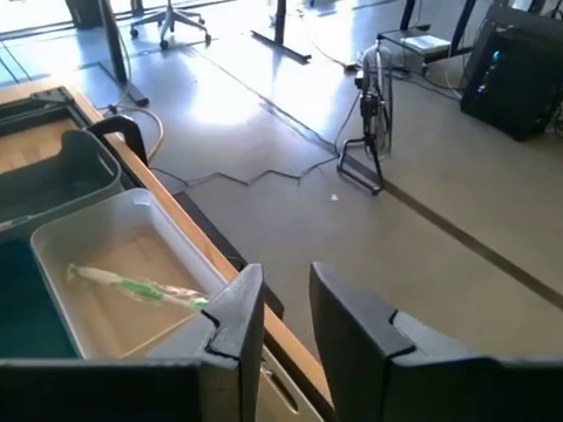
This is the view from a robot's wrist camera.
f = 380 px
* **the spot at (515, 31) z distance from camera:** 233 centimetres
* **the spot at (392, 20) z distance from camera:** 385 centimetres
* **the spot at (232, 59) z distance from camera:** 301 centimetres
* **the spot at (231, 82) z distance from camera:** 270 centimetres
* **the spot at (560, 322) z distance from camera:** 145 centimetres
